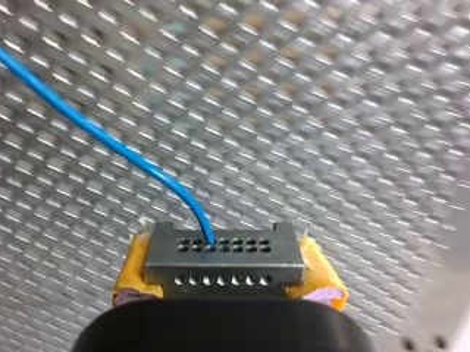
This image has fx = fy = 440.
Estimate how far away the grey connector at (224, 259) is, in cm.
11.2
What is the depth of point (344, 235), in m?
0.33
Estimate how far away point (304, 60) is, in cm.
24.1
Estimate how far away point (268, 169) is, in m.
0.29
